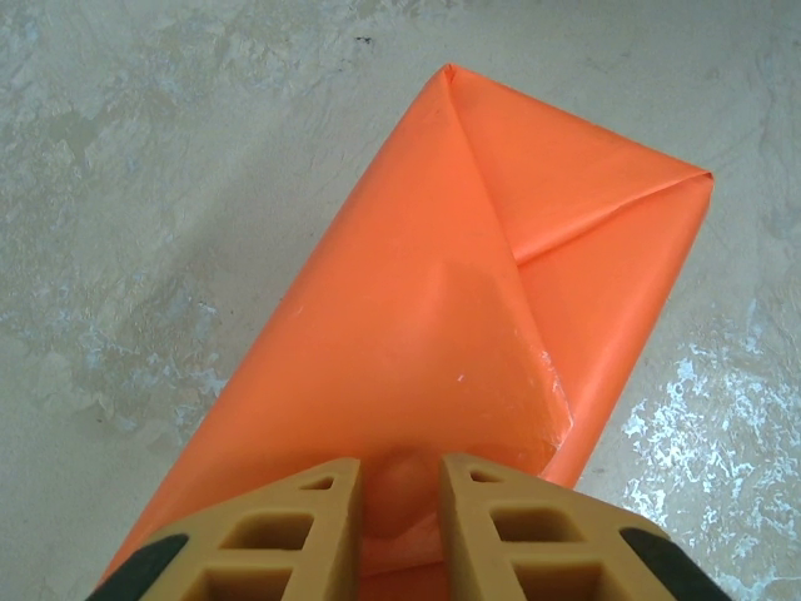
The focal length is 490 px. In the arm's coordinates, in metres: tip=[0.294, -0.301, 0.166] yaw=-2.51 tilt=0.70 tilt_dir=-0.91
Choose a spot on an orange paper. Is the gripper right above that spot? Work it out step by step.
Orange paper: pixel (374, 313)
Going straight down, the gripper lands at: (399, 475)
Error right in the picture: about -0.005 m
Error up in the picture: about 0.030 m
Picture right, in the arm's axes = (cos(yaw), sin(yaw)) = (cos(-2.51), sin(-2.51)) = (-0.807, -0.590)
Picture up, in the arm's axes = (-sin(yaw), cos(yaw)) = (0.590, -0.807)
Move = error right * picture right + error up * picture up = -0.005 * (-0.807, -0.590) + 0.030 * (0.590, -0.807) = (0.022, -0.021) m
Goal = tip + move = (0.294, -0.301) + (0.022, -0.021) = (0.316, -0.322) m
Distance to move = sqrt(0.022^2 + (-0.021)^2) = 0.030 m
Lined up (within 0.02 m)? 0.030 >= 0.02, so no
